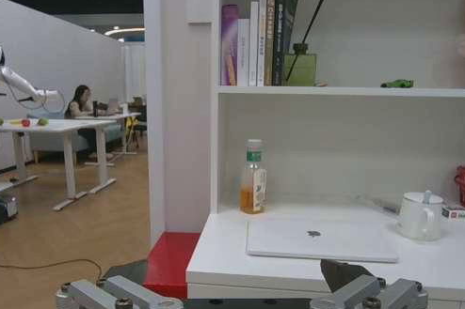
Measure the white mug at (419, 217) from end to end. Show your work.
Actual size ≈ 11.1 cm
Edges: (419, 240), (421, 193)
Size in the image = √((421 - 419)² + (240 - 193)²) = 47 px
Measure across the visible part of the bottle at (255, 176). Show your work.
Actual size ≈ 6.4 cm
Edges: (242, 175), (265, 177)
Size in the image = √((265 - 242)² + (177 - 175)²) = 23 px
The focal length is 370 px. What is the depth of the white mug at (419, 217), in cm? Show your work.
Distance = focal length · actual size / size in the image = 370 · 11.1 / 47 = 87.4 cm
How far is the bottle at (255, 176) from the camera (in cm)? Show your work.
Distance = focal length · actual size / size in the image = 370 · 6.4 / 23 = 103.0 cm
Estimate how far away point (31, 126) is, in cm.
348.4
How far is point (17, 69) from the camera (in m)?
4.95
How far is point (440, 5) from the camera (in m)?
1.04
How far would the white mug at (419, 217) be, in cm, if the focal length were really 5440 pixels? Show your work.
Distance = focal length · actual size / size in the image = 5440 · 11.1 / 47 = 1284.8 cm
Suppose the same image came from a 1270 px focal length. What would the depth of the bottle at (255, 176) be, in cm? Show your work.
Distance = focal length · actual size / size in the image = 1270 · 6.4 / 23 = 353.4 cm
